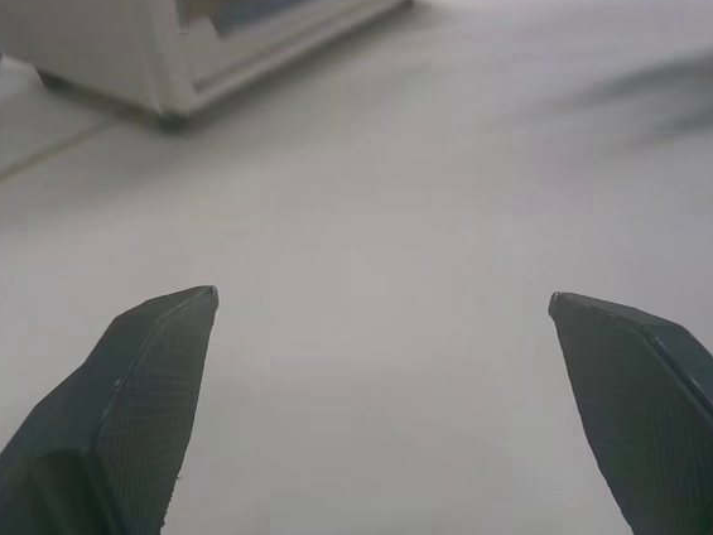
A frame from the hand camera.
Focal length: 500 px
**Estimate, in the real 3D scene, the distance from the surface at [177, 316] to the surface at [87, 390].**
20 mm.

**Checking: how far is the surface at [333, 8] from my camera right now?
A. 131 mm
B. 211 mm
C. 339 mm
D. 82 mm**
C. 339 mm

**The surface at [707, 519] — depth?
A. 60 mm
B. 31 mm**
A. 60 mm

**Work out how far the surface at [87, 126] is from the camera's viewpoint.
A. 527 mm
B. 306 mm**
B. 306 mm

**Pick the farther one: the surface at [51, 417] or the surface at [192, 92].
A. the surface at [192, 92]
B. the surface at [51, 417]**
A. the surface at [192, 92]

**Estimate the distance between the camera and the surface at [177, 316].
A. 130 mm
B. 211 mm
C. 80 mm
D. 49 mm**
C. 80 mm

